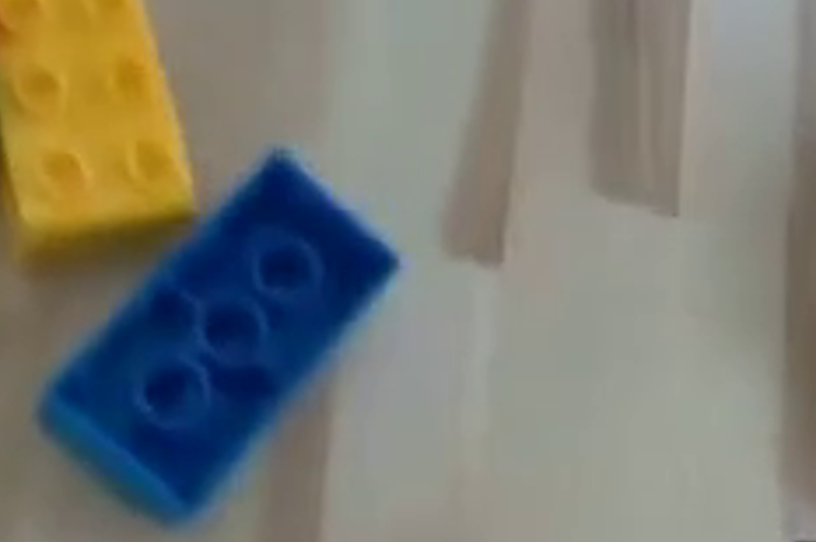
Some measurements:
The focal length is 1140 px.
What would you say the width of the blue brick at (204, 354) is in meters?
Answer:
Roughly 0.032 m.
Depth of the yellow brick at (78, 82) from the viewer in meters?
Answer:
Roughly 0.201 m.
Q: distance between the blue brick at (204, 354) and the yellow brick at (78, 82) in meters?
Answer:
Roughly 0.054 m.
